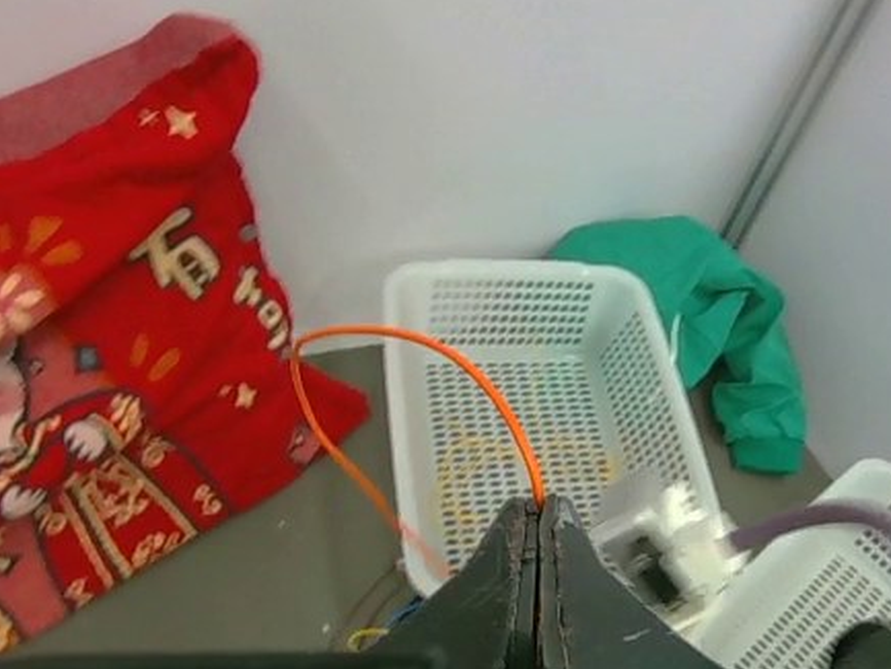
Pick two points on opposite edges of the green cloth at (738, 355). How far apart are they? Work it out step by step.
True span ≈ 31.7 cm
Edges: (620, 221), (806, 432)
Apparent span = √((806 − 620)² + (432 − 221)²) = 281 px
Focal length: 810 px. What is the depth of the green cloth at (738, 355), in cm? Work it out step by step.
Distance = focal length × true span ÷ apparent span = 810 × 31.7 ÷ 281 = 91.4 cm
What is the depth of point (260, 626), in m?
0.651
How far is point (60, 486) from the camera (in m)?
0.531
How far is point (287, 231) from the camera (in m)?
0.768
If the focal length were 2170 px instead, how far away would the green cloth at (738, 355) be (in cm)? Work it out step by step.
Distance = focal length × true span ÷ apparent span = 2170 × 31.7 ÷ 281 = 244.8 cm
